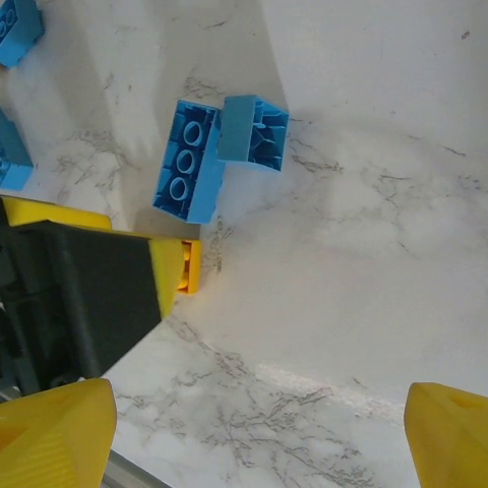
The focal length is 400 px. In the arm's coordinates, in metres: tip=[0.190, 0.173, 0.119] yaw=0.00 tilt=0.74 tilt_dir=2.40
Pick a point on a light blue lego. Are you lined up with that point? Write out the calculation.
Light blue lego: pixel (254, 126)
Where the gripper would land if lowered straight down: (394, 335)
Gap right in the picture ~ -0.061 m
Gap up in the picture ~ 0.102 m
Picture right, in the arm's axes = (cos(yaw), sin(yaw)) = (cos(0.00), sin(0.00)) = (1.000, 0.000)
Picture up, in the arm's axes = (-sin(yaw), cos(yaw)) = (0.000, 1.000)
Move = gap right * picture right + gap up * picture up = -0.061 * (1.000, 0.000) + 0.102 * (0.000, 1.000) = (-0.061, 0.102) m
Target = tip + move = (0.190, 0.173) + (-0.061, 0.102) = (0.129, 0.275) m
Length of the move = sqrt((-0.061)**2 + 0.102**2) = 0.119 m
Lined up (within 0.02 m)? 0.119 >= 0.02, so no
